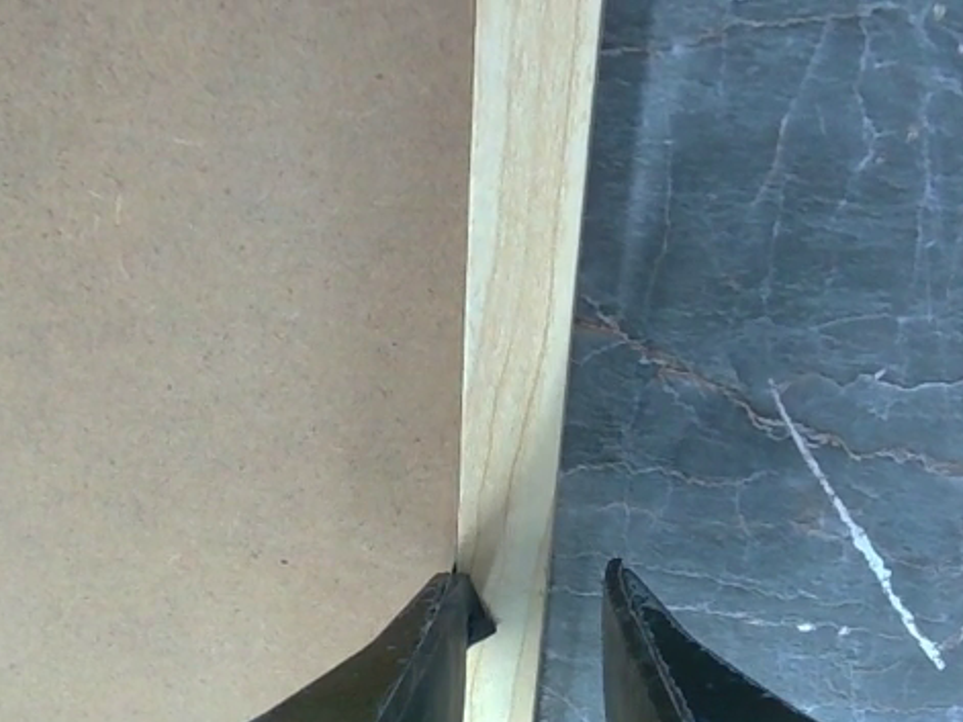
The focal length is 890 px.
Prompt: Does the end effector need a leftward or rightward shift to align with the brown backing board at 74,217?
Response: Left!

Prompt: Ignoring left-right and up-down, how far ahead of the fingers along the gripper's pointing direction is the wood strip at 520,342? Roughly is fine.
Response: The wood strip at 520,342: 0.02 meters.

